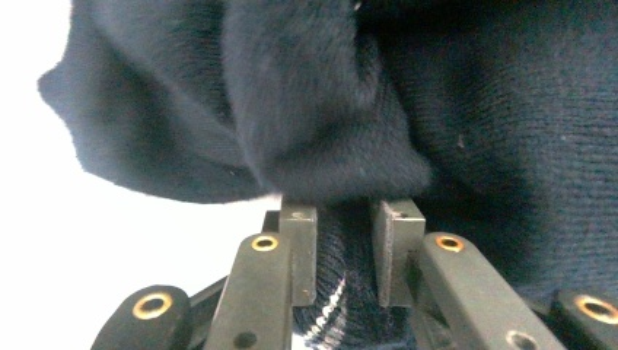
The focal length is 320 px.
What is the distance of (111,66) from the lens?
122mm

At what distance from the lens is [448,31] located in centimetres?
8.5

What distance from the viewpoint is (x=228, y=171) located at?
156 millimetres

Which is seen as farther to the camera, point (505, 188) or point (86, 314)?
point (86, 314)

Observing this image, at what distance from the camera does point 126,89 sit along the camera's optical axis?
12.8cm

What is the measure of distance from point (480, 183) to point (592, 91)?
0.05m

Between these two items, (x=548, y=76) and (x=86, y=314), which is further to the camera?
(x=86, y=314)

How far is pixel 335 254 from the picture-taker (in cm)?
8.7

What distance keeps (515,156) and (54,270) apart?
0.21 meters

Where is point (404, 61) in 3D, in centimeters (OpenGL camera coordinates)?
(2.7, 3.1, -8.7)

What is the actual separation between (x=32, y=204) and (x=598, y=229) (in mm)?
251

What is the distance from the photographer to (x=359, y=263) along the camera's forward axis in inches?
3.44

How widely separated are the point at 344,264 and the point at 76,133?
0.14 metres

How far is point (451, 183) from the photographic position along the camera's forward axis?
0.09 meters

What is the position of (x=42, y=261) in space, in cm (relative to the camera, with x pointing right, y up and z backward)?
(-13.8, -4.5, -16.4)

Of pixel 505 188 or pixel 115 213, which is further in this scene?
pixel 115 213

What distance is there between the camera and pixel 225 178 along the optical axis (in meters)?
0.16
